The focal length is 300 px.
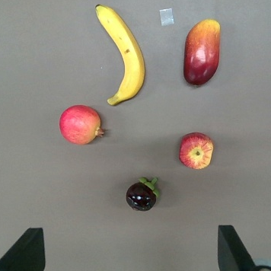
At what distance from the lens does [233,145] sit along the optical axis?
590mm

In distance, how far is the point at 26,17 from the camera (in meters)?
0.589

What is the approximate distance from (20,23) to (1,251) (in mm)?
520

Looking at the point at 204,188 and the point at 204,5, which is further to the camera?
the point at 204,188

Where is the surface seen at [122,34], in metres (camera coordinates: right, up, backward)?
(-0.024, 0.188, -0.539)

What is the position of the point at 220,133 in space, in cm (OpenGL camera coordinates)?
(17.2, 0.4, -58.9)

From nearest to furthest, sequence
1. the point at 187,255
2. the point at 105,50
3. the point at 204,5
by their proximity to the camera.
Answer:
the point at 204,5
the point at 105,50
the point at 187,255

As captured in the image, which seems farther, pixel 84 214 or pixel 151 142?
pixel 84 214

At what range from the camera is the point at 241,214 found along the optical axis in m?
0.620

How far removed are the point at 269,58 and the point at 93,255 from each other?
569mm

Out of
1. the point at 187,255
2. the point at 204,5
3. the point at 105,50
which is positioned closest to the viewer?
the point at 204,5

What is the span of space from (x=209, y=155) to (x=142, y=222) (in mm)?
226

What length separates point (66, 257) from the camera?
2.302ft

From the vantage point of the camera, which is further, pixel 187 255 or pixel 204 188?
pixel 187 255

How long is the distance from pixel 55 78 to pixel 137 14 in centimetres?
21.0

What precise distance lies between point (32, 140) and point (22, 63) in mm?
163

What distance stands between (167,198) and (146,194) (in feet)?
0.228

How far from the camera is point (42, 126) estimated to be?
637 millimetres

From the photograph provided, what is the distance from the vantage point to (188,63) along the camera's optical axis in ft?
1.714

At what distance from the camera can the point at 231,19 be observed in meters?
0.537

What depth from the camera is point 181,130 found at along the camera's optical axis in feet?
1.962

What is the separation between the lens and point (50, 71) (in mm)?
607

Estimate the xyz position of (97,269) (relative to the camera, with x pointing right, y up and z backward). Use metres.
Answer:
(-0.086, -0.310, -0.698)
